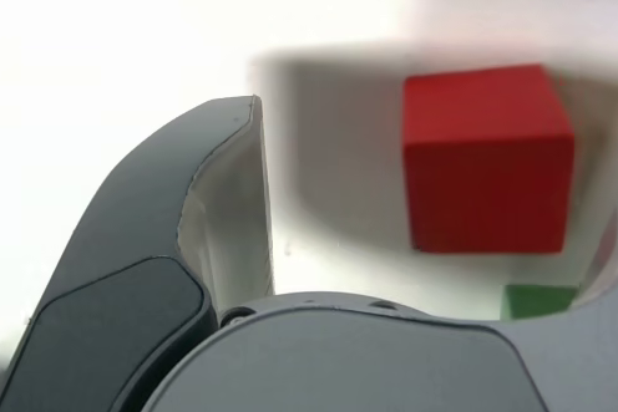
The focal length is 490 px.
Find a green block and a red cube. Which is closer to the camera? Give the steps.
Green block: pixel (525, 300), depth ≈ 18.7 cm
Red cube: pixel (489, 133), depth ≈ 12.3 cm
Depths: 12.3 < 18.7
Closer: red cube
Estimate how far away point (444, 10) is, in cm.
14.2
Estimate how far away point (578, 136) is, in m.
0.153
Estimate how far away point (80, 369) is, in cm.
6.1
